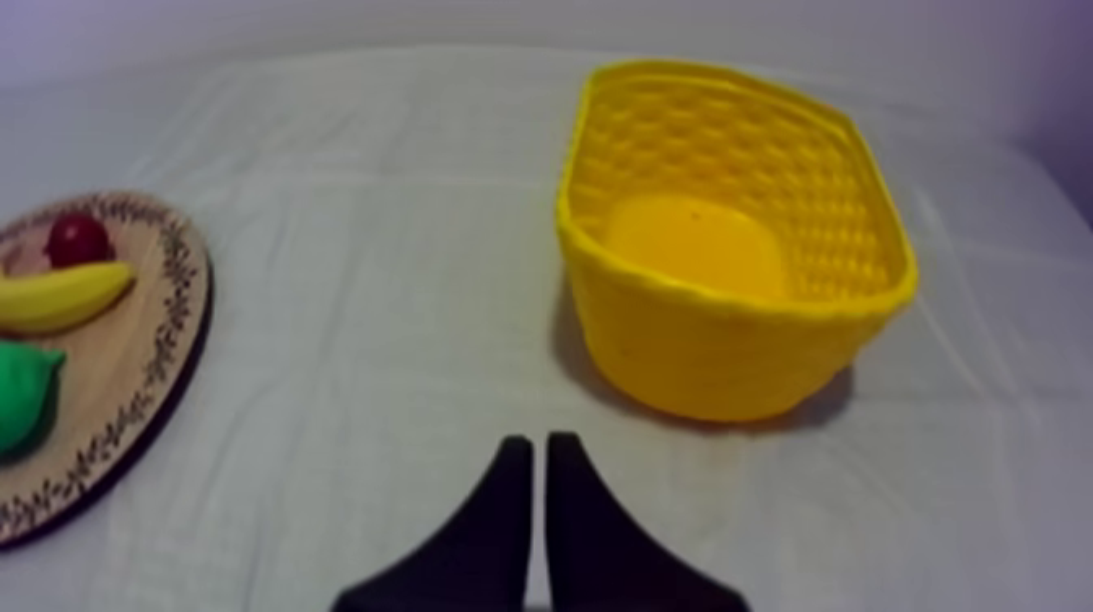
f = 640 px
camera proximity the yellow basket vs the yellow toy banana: yellow toy banana
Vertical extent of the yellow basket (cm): 10.2
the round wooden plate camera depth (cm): 29.6
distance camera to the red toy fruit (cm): 32.3
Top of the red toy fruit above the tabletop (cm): 4.1
